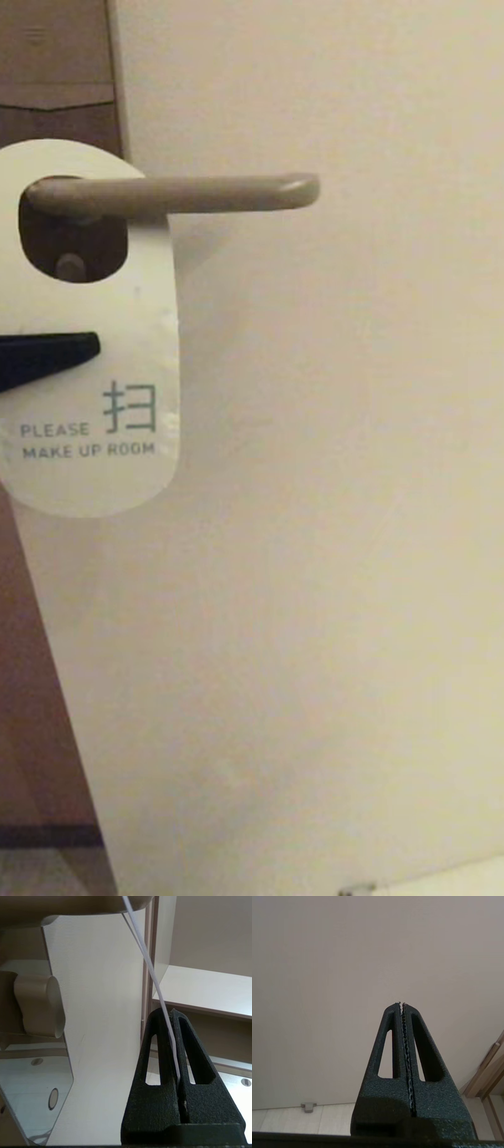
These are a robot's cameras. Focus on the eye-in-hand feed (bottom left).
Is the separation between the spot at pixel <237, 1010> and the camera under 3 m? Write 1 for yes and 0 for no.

1

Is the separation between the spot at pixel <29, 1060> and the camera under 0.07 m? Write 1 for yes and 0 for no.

0

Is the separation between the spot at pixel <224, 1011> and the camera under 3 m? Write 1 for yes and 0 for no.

1

